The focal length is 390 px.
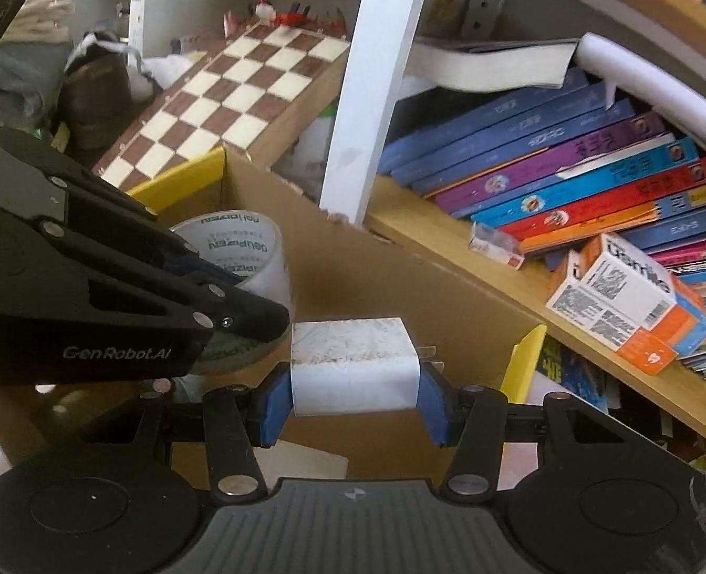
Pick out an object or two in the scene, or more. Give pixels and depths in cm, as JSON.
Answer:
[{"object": "cardboard box", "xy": [366, 264], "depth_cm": 23.6}, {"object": "white plug-in charger block", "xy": [353, 369], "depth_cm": 13.2}]

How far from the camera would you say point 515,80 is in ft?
0.807

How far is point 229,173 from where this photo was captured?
10.14 inches

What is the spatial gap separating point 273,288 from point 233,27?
0.513m

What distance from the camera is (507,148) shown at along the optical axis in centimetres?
32.2

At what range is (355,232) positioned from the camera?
227mm

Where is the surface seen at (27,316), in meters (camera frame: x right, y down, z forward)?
(-0.060, 0.006, 0.054)

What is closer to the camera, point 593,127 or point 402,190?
point 593,127

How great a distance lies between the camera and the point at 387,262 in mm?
227

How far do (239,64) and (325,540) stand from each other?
1.316 feet

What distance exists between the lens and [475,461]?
6.3 cm

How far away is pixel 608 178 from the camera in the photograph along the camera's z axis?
282 mm

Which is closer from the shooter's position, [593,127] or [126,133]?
[593,127]

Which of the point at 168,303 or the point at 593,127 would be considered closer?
the point at 168,303

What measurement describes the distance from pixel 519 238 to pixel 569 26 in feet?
0.959

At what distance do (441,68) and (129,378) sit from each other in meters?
0.293

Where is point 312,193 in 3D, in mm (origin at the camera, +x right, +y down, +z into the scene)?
(-46, -107, 439)

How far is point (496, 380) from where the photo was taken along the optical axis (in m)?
0.223
